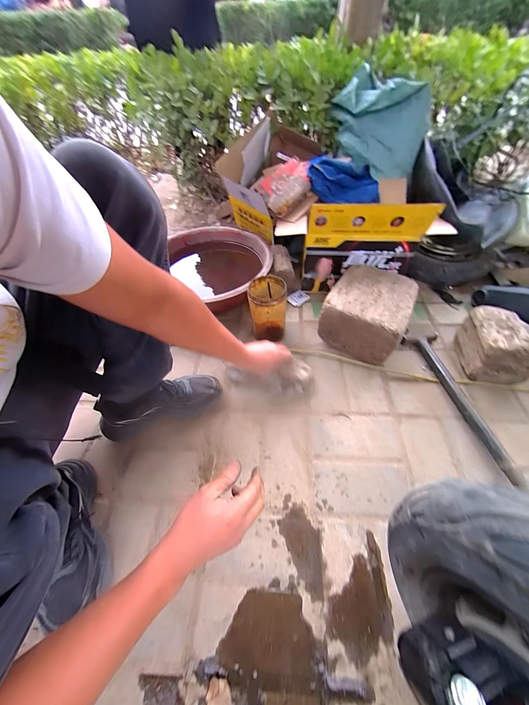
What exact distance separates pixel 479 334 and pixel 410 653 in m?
0.590

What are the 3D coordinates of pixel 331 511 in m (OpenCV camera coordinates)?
(0.127, 0.302, 0.442)

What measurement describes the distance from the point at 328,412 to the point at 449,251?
0.747m

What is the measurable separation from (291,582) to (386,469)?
26.7 cm

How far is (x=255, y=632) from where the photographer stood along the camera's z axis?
36.1 cm

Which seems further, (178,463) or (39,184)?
(178,463)

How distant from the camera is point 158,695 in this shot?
1.079ft

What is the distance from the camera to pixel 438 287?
0.803m

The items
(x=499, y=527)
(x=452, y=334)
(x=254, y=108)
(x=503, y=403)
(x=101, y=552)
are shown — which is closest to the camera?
(x=499, y=527)

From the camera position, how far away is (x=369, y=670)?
0.332 meters

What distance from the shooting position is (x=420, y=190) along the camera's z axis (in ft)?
2.252

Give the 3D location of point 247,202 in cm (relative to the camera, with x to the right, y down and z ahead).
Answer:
(-5.6, -49.4, 76.7)

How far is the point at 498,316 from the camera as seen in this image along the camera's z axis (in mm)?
543

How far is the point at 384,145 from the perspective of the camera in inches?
28.66

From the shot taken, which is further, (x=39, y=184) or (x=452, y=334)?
(x=452, y=334)

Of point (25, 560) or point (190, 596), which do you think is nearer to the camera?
point (25, 560)

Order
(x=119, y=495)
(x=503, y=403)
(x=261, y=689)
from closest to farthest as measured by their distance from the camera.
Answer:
1. (x=261, y=689)
2. (x=119, y=495)
3. (x=503, y=403)

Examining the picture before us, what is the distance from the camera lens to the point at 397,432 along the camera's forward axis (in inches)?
20.46

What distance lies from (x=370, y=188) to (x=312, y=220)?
275 millimetres

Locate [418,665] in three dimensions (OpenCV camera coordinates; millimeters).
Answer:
(126, 258, 191)

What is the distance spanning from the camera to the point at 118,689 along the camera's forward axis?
0.332m

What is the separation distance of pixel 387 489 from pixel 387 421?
14.1cm

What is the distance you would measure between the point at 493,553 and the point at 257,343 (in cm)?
44.7
